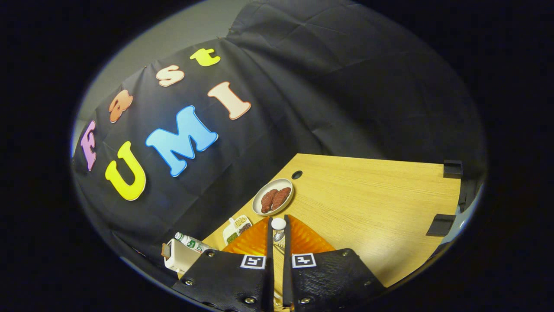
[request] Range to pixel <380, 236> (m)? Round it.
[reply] 0.20m.
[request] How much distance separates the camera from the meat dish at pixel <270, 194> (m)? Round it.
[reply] 0.54m.
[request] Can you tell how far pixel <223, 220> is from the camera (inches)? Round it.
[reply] 28in.
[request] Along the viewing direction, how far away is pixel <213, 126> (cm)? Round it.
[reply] 72cm.
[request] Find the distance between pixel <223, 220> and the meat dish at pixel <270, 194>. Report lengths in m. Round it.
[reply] 0.41m.
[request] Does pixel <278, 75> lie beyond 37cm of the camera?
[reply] Yes.
